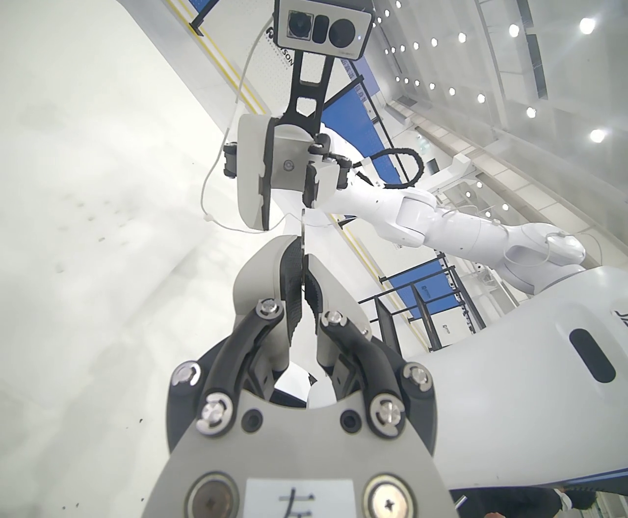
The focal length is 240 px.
(1) Depth-wise, which is further back, pixel (x=341, y=37) or pixel (x=489, y=74)?
Solution: Pixel (x=489, y=74).
(2) Depth-wise, which is further back, pixel (x=488, y=184) or pixel (x=378, y=257)?
Solution: Pixel (x=488, y=184).
(3) Depth-wise, which is further back, pixel (x=62, y=292) or pixel (x=215, y=57)?
Solution: Pixel (x=215, y=57).
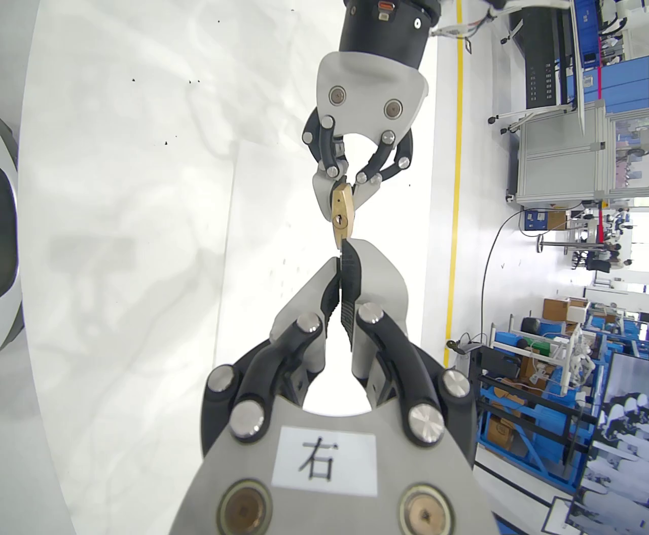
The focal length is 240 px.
(4) Depth-wise, which is further back, the brass lock at (x=343, y=207) or pixel (x=527, y=277)?
Solution: Pixel (x=527, y=277).
(5) Depth-wise, which is further back, pixel (x=551, y=370) or pixel (x=292, y=211)?
Solution: Pixel (x=551, y=370).
(6) Depth-wise, which is further back, pixel (x=265, y=55) or pixel (x=542, y=178)?
Solution: Pixel (x=542, y=178).
